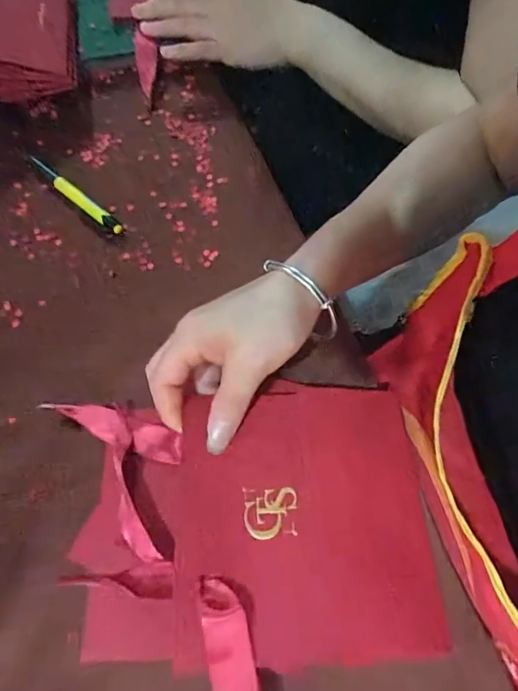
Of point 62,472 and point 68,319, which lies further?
point 68,319

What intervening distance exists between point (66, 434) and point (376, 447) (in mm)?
194

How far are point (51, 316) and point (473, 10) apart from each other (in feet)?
1.295

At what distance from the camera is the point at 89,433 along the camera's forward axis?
0.280m

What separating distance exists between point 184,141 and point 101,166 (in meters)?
0.076

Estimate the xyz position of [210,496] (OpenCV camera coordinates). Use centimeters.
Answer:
(-2.7, 8.6, 24.9)

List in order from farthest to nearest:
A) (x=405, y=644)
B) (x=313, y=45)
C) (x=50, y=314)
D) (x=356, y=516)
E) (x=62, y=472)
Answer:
(x=313, y=45)
(x=50, y=314)
(x=62, y=472)
(x=356, y=516)
(x=405, y=644)

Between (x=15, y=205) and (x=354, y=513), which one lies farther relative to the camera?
(x=15, y=205)

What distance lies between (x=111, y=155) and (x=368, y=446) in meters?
0.322

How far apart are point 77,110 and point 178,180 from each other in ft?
0.381

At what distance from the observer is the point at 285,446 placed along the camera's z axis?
0.846 ft

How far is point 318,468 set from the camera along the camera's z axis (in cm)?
25.3

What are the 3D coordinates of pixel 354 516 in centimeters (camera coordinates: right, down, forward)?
(5.2, 9.4, 24.1)

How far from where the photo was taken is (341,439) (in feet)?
0.849

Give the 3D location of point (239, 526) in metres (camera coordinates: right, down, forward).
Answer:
(-0.011, 0.098, 0.239)

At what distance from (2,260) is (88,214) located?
0.244 feet

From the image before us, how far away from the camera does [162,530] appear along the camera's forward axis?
24.6 centimetres

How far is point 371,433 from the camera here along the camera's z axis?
25.8 centimetres

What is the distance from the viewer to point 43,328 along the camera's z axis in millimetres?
324

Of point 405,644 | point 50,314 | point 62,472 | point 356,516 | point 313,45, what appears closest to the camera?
point 405,644

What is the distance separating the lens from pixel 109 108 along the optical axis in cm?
40.2

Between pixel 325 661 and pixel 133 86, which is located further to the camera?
pixel 133 86

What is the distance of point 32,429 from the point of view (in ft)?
0.942
